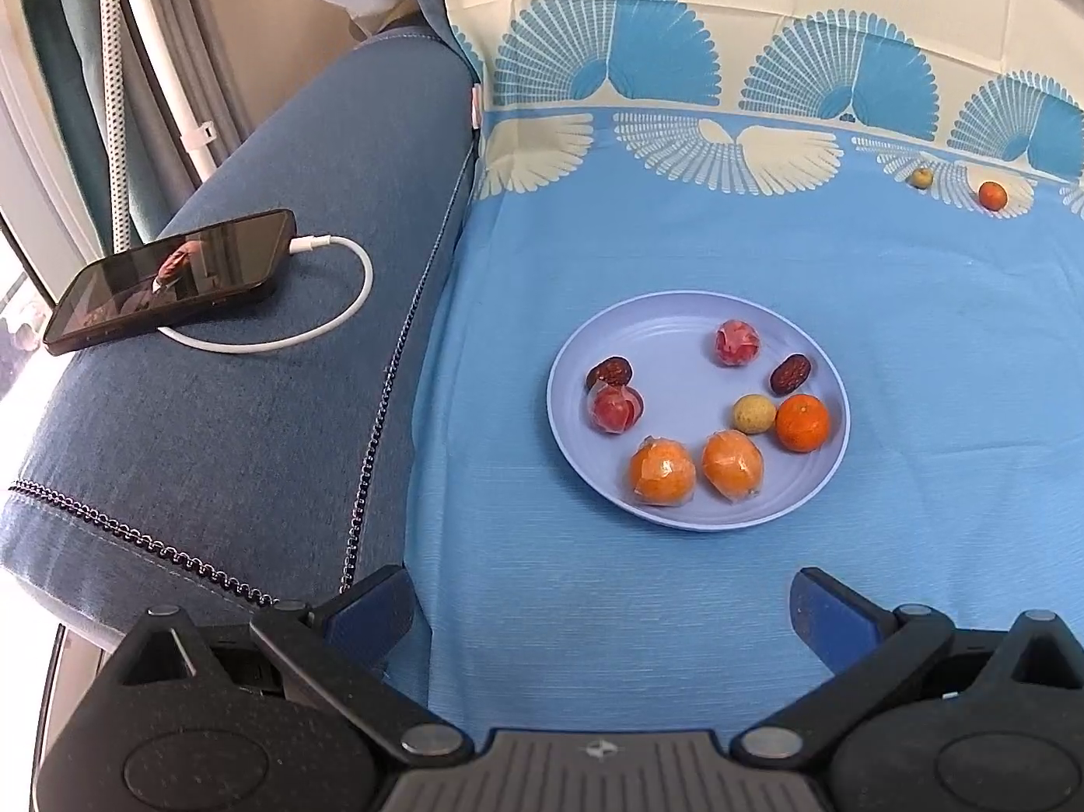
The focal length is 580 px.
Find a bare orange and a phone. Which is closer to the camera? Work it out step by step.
Bare orange: at (802, 421), depth ≈ 35.4 cm
Phone: at (171, 279), depth ≈ 23.6 cm
Comparison: 23.6 < 35.4
Closer to the camera: phone
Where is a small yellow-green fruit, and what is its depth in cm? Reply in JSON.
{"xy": [753, 412], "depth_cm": 36.5}
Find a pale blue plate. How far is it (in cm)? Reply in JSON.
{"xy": [676, 514], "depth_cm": 34.1}
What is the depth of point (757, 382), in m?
0.400
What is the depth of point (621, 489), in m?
0.350
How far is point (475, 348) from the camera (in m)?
0.428
